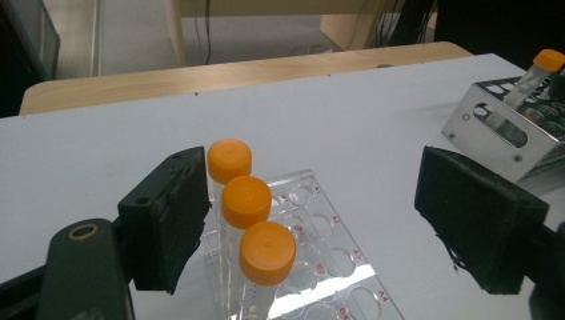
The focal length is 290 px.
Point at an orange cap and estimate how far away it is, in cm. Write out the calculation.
Position in the image: (267, 247)
Opposite edges: (267, 222), (267, 286)
Size in the image = 286 - 222 = 64 px
Physical size ≈ 2.2 cm
Depth = focal length · physical size / size in the image = 290 · 2.2 / 64 = 10.0 cm
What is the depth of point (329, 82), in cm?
42.9
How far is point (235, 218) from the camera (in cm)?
11.5
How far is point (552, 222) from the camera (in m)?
0.29
